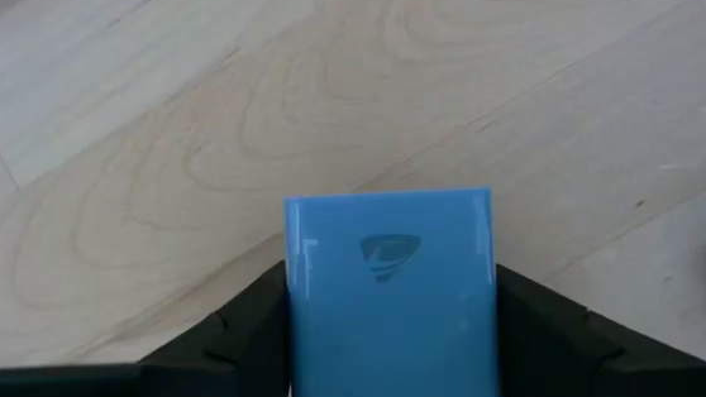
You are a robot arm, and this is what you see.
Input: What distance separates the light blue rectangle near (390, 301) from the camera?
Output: The light blue rectangle near (390, 301) sits 8.1 cm from the camera.
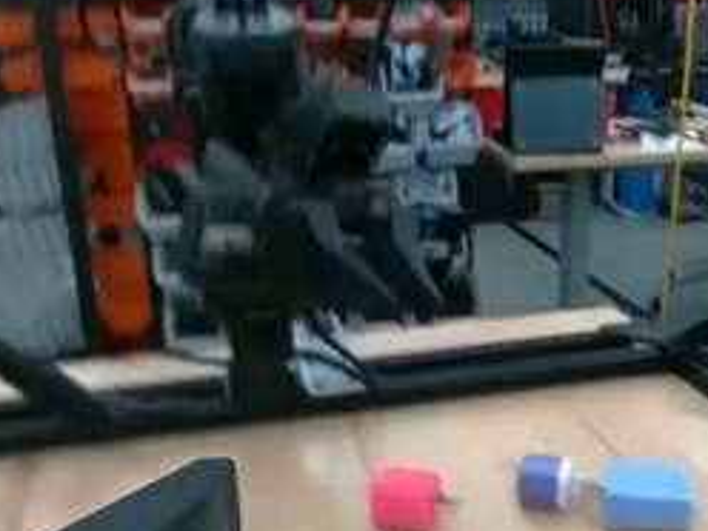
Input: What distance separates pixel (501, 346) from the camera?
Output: Pixel (501, 346) sits 84.3 cm from the camera.
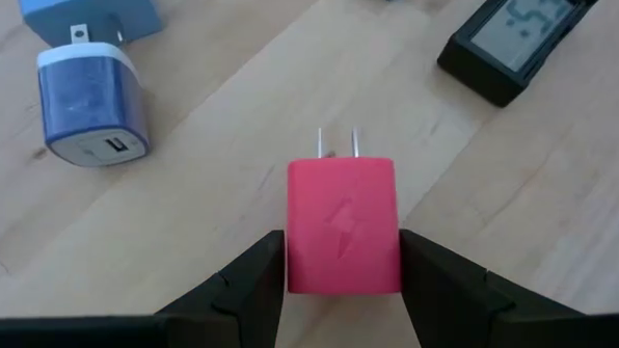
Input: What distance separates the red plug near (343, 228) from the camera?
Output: The red plug near (343, 228) sits 9.6 cm from the camera.
